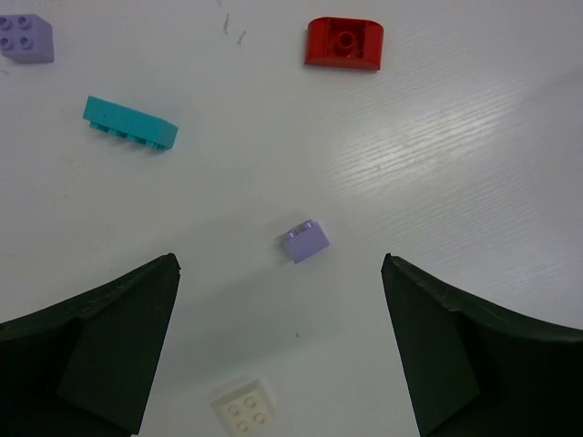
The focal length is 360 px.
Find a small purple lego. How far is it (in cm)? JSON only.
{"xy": [306, 238], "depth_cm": 27.9}
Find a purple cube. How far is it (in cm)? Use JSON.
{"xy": [25, 34], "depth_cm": 28.9}
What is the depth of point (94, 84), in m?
0.308
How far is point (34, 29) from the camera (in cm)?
28.8
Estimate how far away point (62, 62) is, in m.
0.308
